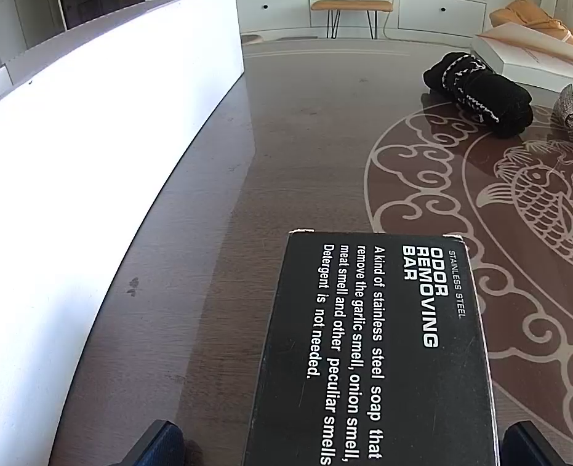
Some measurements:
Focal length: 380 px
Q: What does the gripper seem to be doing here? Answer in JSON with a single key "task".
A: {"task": "reaching for or picking up the small black box between its fingers"}
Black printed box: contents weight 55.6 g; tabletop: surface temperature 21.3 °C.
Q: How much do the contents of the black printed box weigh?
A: The contents of the black printed box weigh 55.6 g.
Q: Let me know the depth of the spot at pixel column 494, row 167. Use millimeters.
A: 207 mm.
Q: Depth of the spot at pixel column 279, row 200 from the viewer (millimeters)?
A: 196 mm.
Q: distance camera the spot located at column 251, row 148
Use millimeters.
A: 243 mm.
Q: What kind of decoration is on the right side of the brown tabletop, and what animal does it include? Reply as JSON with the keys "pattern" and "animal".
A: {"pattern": "pale curling swirls and curved lines", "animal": "fish"}
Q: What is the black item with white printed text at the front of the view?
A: It is a box for a stainless steel odor removing bar.
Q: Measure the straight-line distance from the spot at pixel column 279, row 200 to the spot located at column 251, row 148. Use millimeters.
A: 64 mm.
